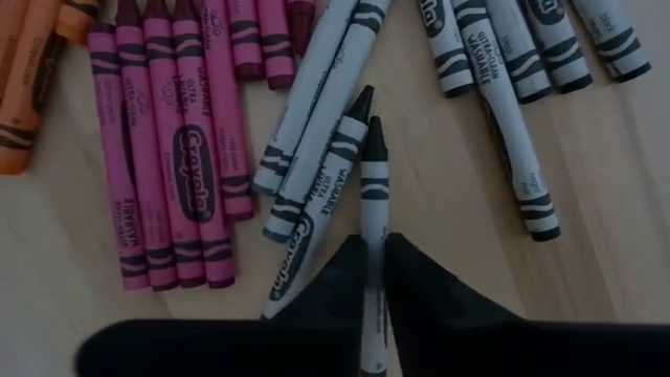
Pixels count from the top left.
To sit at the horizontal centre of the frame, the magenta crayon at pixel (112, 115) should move right.
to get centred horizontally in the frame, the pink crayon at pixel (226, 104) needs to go right.
